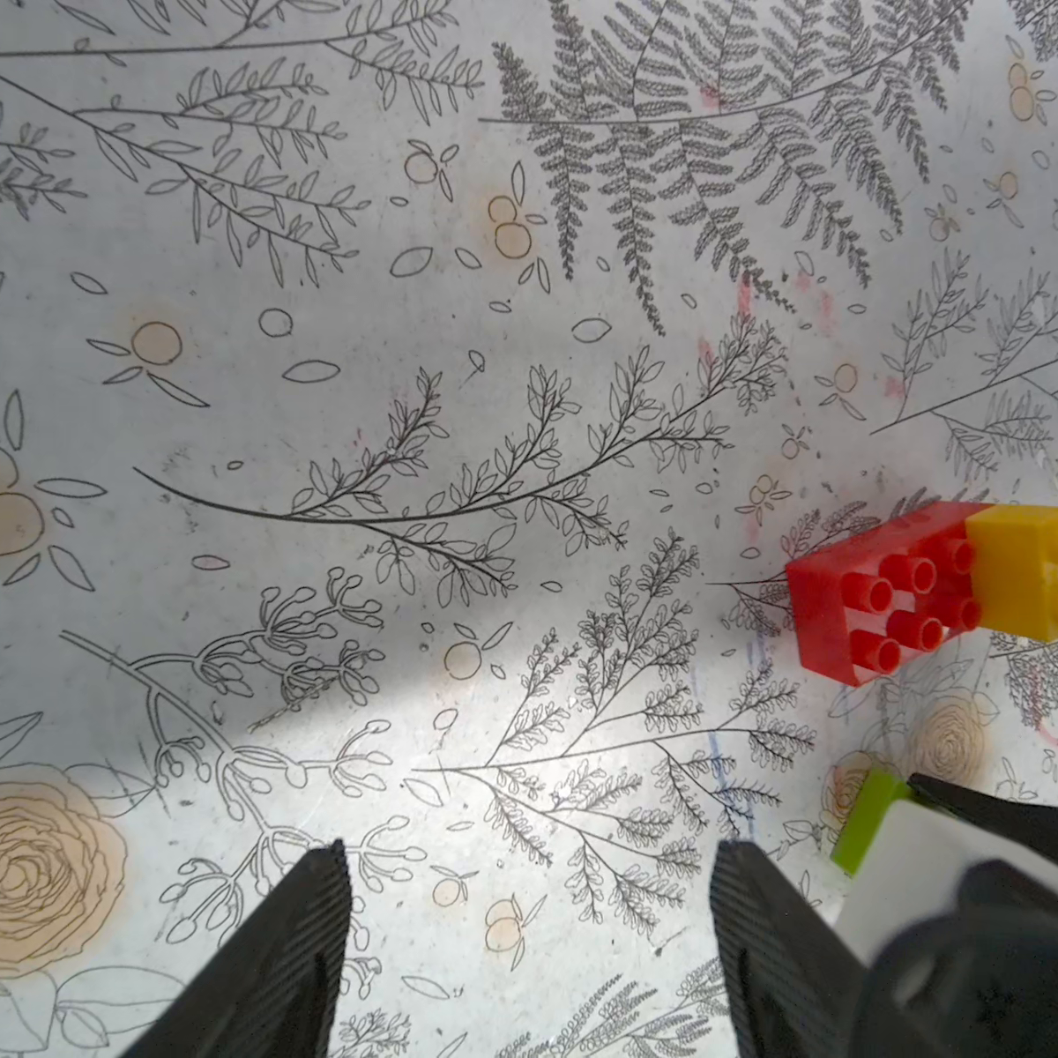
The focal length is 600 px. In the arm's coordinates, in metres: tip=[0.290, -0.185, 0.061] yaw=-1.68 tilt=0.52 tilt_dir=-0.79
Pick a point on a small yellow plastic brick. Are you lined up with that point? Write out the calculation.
Small yellow plastic brick: pixel (1031, 545)
Spot straight below the gripper: (448, 739)
Error right in the picture ≈ 0.148 m
Error up in the picture ≈ 0.042 m
Picture right, in the arm's axes = (cos(yaw), sin(yaw)) = (cos(-1.68), sin(-1.68)) = (-0.109, -0.994)
Picture up, in the arm's axes = (-sin(yaw), cos(yaw)) = (0.994, -0.109)
Move = error right × picture right + error up × picture up = 0.148 × (-0.109, -0.994) + 0.042 × (0.994, -0.109) = (0.026, -0.152) m
Target = tip + move = (0.290, -0.185) + (0.026, -0.152) = (0.316, -0.337) m
Distance to move = √(0.026² + (-0.152)²) = 0.154 m
Lined up (within 0.02 m)? 0.154 ≥ 0.02, so no
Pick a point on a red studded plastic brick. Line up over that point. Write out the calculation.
Red studded plastic brick: pixel (883, 597)
Spot straight below the gripper: (448, 739)
Error right in the picture ≈ 0.112 m
Error up in the picture ≈ 0.029 m
Picture right, in the arm's axes = (cos(yaw), sin(yaw)) = (cos(-1.68), sin(-1.68)) = (-0.109, -0.994)
Picture up, in the arm's axes = (-sin(yaw), cos(yaw)) = (0.994, -0.109)
Move = error right × picture right + error up × picture up = 0.112 × (-0.109, -0.994) + 0.029 × (0.994, -0.109) = (0.017, -0.114) m
Target = tip + move = (0.290, -0.185) + (0.017, -0.114) = (0.307, -0.299) m
Distance to move = √(0.017² + (-0.114)²) = 0.115 m
Lined up to begin with (within 0.02 m)? 0.115 ≥ 0.02, so no
